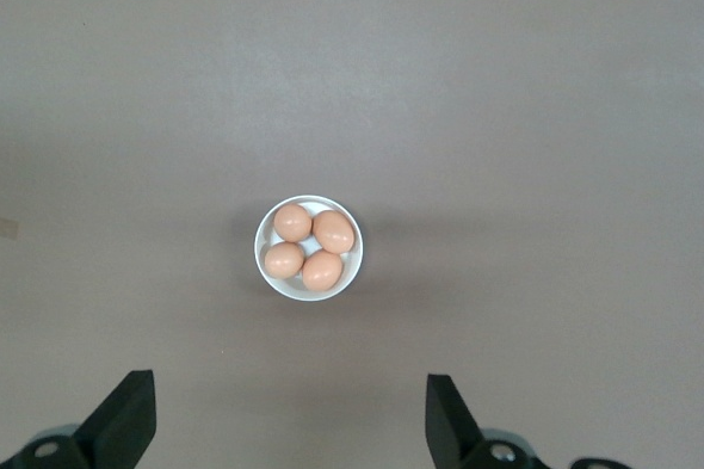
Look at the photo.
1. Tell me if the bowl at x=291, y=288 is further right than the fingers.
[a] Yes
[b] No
[b]
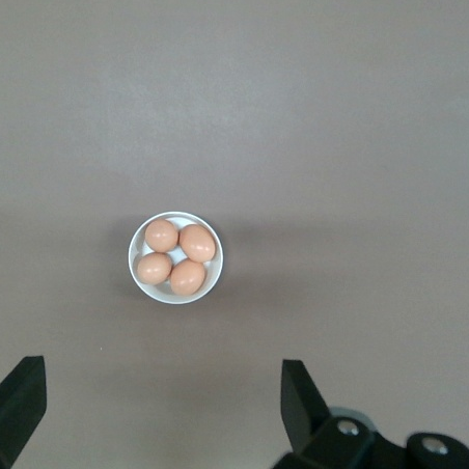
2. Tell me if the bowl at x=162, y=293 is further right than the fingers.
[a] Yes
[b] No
[b]
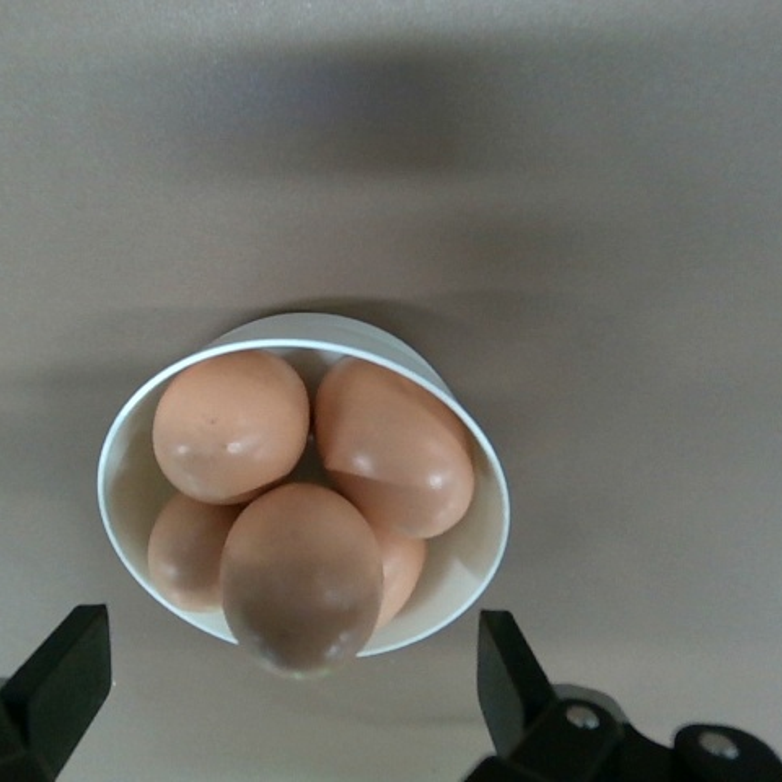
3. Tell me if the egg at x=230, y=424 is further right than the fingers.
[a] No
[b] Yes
[a]
